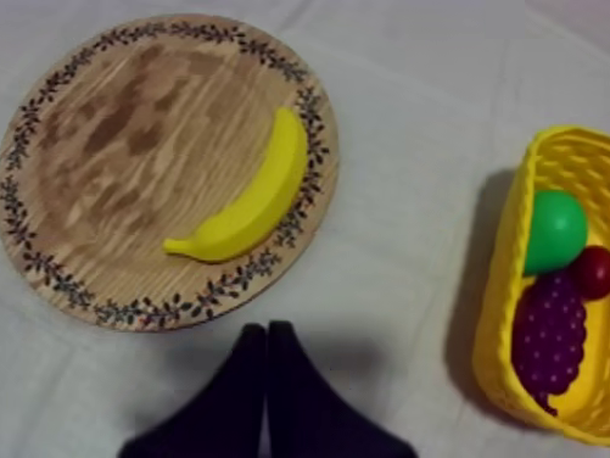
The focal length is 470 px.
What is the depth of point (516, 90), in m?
0.429
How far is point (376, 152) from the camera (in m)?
0.395
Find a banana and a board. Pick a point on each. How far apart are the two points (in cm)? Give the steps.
Banana: at (255, 197), depth ~ 33.1 cm
Board: at (123, 157), depth ~ 38.4 cm
Offset in the image plane ~ 12.3 cm
Depth offset = 38.4 - 33.1 = 5.3 cm
Straight-line distance = sqrt(offset in the image plane**2 + depth offset**2) = sqrt(12.3**2 + 5.3**2) = 13.4 cm
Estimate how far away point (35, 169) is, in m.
0.376
